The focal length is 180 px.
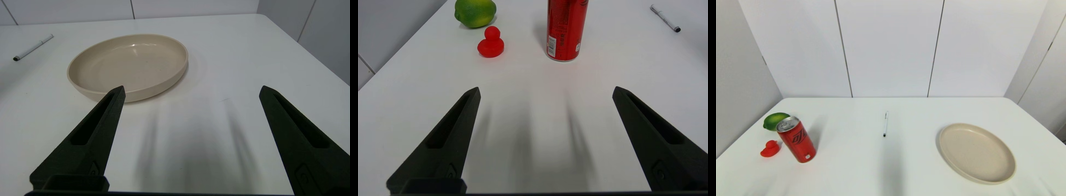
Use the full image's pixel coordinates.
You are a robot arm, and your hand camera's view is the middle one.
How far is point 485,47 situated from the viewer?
0.297 m

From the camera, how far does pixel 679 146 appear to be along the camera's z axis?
0.237 ft

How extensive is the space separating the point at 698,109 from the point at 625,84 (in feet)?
0.303

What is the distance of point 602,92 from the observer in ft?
0.816

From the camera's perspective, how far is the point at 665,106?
0.229 meters

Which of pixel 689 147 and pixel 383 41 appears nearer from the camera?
pixel 689 147

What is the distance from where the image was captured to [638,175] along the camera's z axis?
17.1 centimetres

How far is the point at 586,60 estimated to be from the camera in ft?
0.988

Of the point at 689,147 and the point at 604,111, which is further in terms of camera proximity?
the point at 604,111

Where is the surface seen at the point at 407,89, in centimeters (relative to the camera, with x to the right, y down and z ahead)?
(-19.0, -1.6, 25.8)

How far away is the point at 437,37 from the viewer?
36.5 centimetres

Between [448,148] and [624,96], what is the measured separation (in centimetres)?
10.1

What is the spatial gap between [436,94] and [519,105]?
12.2 centimetres

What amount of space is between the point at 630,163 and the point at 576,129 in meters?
0.064

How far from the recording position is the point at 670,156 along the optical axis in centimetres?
7.0

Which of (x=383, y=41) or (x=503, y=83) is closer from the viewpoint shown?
(x=503, y=83)

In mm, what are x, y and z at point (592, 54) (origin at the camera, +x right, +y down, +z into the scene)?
(101, -83, 314)
